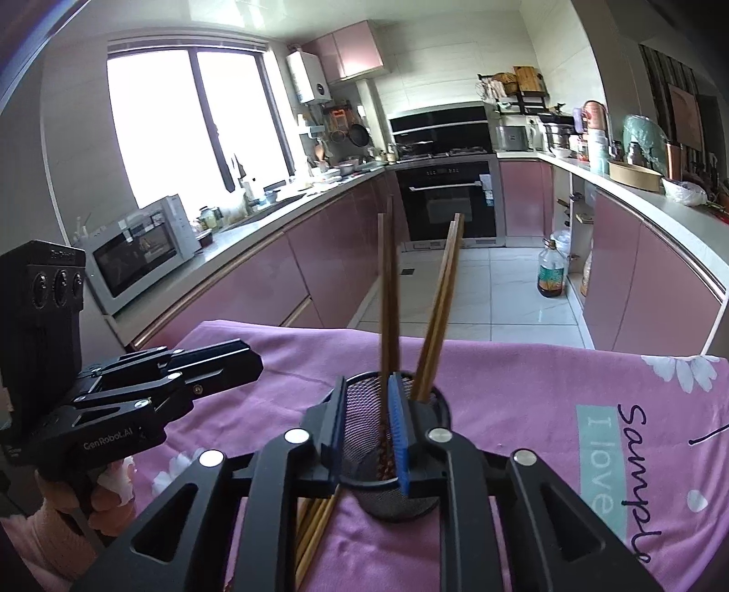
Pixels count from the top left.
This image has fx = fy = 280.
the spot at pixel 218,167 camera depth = 139.1 cm
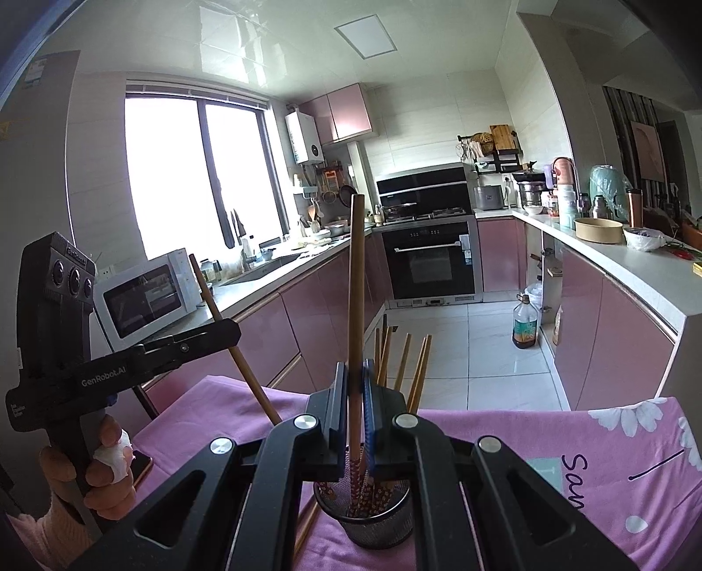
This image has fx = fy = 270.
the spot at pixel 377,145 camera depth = 242.6 cm
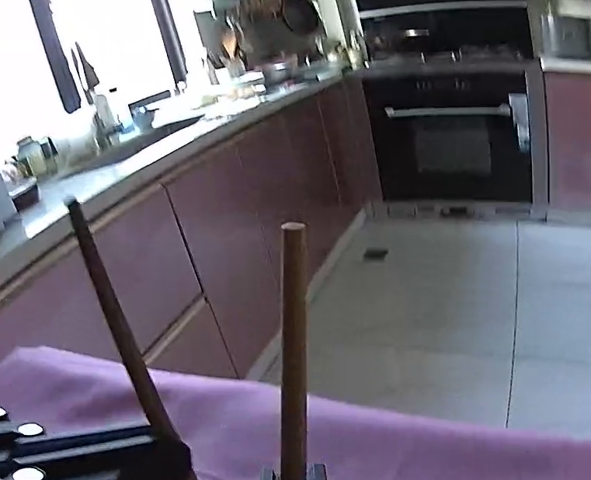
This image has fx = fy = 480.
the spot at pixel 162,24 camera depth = 209.1 cm
